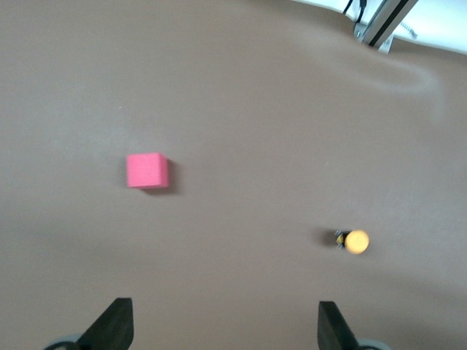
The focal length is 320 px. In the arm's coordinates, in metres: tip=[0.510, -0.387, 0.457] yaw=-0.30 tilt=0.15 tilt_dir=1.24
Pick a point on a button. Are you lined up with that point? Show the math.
Button: at (356, 242)
Going straight down, the gripper lands at: (240, 244)
Offset right in the picture ≈ 0.194 m
Offset up in the picture ≈ 0.009 m
Picture right, in the arm's axes = (cos(yaw), sin(yaw)) = (cos(-0.30), sin(-0.30)) = (0.955, -0.296)
Picture up, in the arm's axes = (-sin(yaw), cos(yaw)) = (0.296, 0.955)
Move = offset right × picture right + offset up × picture up = 0.194 × (0.955, -0.296) + 0.009 × (0.296, 0.955) = (0.188, -0.049) m
Goal = tip + move = (0.510, -0.387) + (0.188, -0.049) = (0.698, -0.436) m
Length of the move = √(0.188² + (-0.049)²) = 0.194 m
Lined up (within 0.02 m)? 0.194 ≥ 0.02, so no
